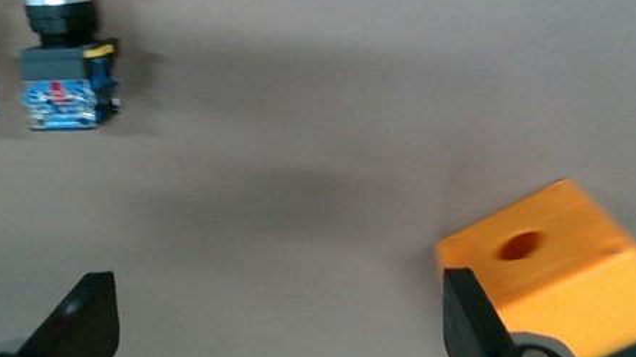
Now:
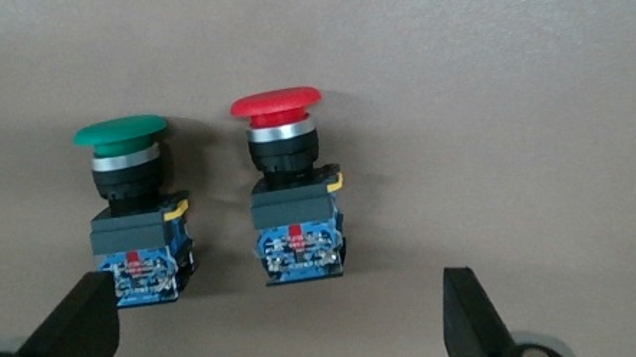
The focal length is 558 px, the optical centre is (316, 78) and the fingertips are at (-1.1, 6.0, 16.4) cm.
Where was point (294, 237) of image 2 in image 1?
[54, 92]
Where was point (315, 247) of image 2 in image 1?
[71, 102]
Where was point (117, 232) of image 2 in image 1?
out of view
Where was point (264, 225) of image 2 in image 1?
[30, 78]
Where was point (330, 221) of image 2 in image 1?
[85, 82]
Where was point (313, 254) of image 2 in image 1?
[70, 108]
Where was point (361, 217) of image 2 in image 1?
[135, 88]
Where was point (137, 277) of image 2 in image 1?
out of view
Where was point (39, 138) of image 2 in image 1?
out of view
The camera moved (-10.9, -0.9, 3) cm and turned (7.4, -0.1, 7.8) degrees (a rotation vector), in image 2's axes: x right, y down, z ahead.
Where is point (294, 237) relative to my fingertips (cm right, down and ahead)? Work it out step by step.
Match in image 1: (54, 92)
Lens distortion: small
Corrected for the turn = (54, 92) rotated by (-7.4, 0.1, -7.8) degrees = (60, 201)
Disparity in x = 60 - 294 = -234 px
Pixels from centre = 60 - 316 = -256 px
Depth = (focal length × move right - pixels from centre × move ahead) / disparity = (558 × (-10.9) - (-256) × 3) / (-234) = (-6082.2 - (-768)) / (-234) = -5314.2 / (-234) = 22.7 cm
Right of the camera = (x - centre x) × depth / focal length = (294 - 316) × 22.7 / 558 = -0.9 cm
Down from the camera = (y - centre y) × depth / focal length = (237 - 78) × 22.7 / 558 = 6.5 cm
From the fingertips = (right, down, depth) - fingertips = (-0.9, 6.5, 22.7) - (-1.1, 6.0, 16.4) = (0.2, 0.5, 6.3) cm
Between the fingers? no
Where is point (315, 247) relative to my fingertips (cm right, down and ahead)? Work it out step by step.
Match in image 1: (71, 102)
Lens distortion: small
Corrected for the turn = (71, 102) rotated by (-7.4, 0.1, -7.8) degrees = (78, 209)
Disparity in x = 78 - 315 = -237 px
Pixels from centre = 78 - 316 = -238 px
Depth = (focal length × move right - pixels from centre × move ahead) / disparity = (558 × (-10.9) - (-238) × 3) / (-237) = (-6082.2 - (-714)) / (-237) = -5368.2 / (-237) = 22.7 cm
Right of the camera = (x - centre x) × depth / focal length = (315 - 316) × 22.7 / 558 = 0.0 cm
Down from the camera = (y - centre y) × depth / focal length = (247 - 78) × 22.7 / 558 = 6.9 cm
From the fingertips = (right, down, depth) - fingertips = (0.0, 6.9, 22.7) - (-1.1, 6.0, 16.4) = (1.1, 0.9, 6.3) cm
Between the fingers? no
